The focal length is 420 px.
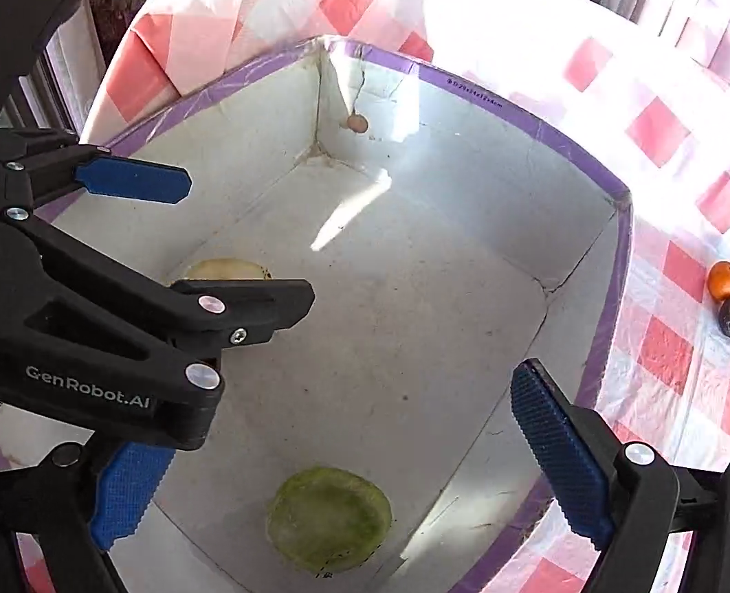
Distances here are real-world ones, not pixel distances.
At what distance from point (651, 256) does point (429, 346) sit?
0.255 metres

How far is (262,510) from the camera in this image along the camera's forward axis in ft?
0.721

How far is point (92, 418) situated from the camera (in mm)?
66

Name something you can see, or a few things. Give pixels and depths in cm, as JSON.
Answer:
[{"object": "checked tabletop", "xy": [690, 127], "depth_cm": 29.7}]

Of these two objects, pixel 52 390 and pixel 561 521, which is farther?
pixel 561 521

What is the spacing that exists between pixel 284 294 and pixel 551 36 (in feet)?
1.210

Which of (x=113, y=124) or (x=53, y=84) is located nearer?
(x=113, y=124)

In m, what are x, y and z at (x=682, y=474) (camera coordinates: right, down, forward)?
(0.067, 0.040, 0.065)

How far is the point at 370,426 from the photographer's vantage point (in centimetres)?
25.2

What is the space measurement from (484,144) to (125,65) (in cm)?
23.4

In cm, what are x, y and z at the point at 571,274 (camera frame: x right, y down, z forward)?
(14.9, -1.3, 27.9)

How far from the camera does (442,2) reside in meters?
0.336

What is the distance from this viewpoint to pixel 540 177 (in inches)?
10.01

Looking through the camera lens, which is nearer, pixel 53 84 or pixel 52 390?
pixel 52 390

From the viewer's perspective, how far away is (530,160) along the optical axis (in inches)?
9.96

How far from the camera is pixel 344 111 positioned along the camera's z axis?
1.040ft

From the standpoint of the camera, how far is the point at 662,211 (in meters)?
0.363

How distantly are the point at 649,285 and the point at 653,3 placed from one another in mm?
453
